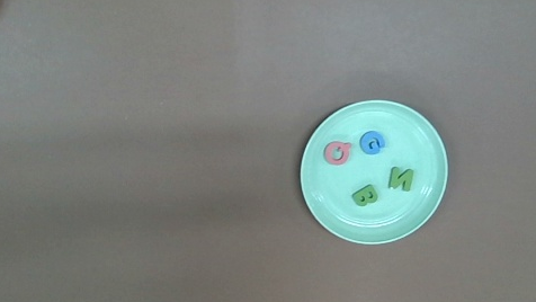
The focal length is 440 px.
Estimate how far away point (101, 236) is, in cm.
62.0
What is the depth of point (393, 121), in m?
0.59
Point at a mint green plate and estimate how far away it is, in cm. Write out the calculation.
Position in the image: (373, 186)
Opposite edges: (301, 172), (447, 172)
Span in pixels = 447 - 301 = 146 px
True span ≈ 19.8 cm
Distance from the camera = focal length × true span / span in pixels = 440 × 19.8 / 146 = 59.7 cm
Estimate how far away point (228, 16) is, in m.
0.56
